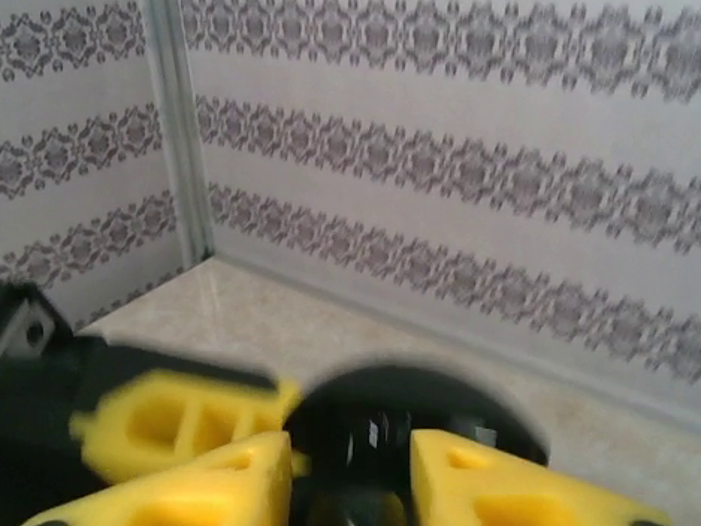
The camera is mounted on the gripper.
Operator: Give me the depth of the case at (416, 414).
A) 4 inches
B) 2 inches
C) 8 inches
D) 1 inch
Robot: A
Operator: Estimate the camera's range to pixel (384, 151).
A) 27 inches
B) 43 inches
Robot: A
Operator: pixel (307, 404) or pixel (637, 480) nearer to camera
A) pixel (307, 404)
B) pixel (637, 480)
Robot: A
Operator: Looking at this photo, is pixel (664, 238) farther from the camera than pixel (130, 85)?
A) No
B) Yes
Robot: A
